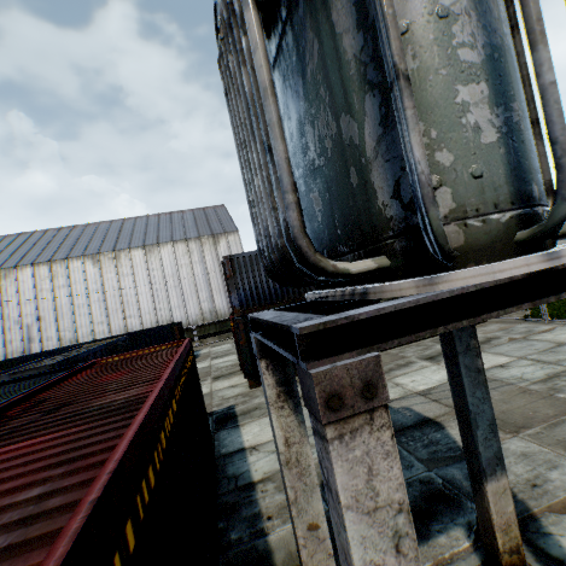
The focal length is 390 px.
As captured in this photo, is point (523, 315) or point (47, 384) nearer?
point (47, 384)

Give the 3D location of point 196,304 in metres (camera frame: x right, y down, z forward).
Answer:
(-8.94, 2.27, 41.79)

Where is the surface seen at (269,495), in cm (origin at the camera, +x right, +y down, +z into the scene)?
(-23, 410, 757)

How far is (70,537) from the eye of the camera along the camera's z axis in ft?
5.69

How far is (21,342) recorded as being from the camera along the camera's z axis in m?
38.8

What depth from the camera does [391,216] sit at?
225 centimetres

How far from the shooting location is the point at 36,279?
133ft

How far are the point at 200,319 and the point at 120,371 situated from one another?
33.5 metres

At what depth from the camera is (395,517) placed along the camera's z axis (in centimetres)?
169

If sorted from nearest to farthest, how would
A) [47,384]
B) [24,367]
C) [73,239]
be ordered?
[47,384]
[24,367]
[73,239]

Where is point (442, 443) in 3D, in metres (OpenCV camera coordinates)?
(3.33, 3.35, 7.77)

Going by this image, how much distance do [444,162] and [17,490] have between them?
3.48 metres

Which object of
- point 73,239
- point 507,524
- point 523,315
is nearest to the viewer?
point 507,524

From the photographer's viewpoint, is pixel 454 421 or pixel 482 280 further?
pixel 454 421

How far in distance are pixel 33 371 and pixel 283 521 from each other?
11.1m

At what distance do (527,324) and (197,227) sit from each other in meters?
38.1

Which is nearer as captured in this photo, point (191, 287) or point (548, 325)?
point (548, 325)

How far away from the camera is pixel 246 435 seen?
11.2 meters

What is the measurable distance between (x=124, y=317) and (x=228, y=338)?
34.9 feet

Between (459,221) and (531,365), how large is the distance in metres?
11.5

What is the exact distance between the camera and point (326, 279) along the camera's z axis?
2.51 metres

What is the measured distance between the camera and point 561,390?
877 centimetres

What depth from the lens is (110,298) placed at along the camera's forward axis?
40.9m
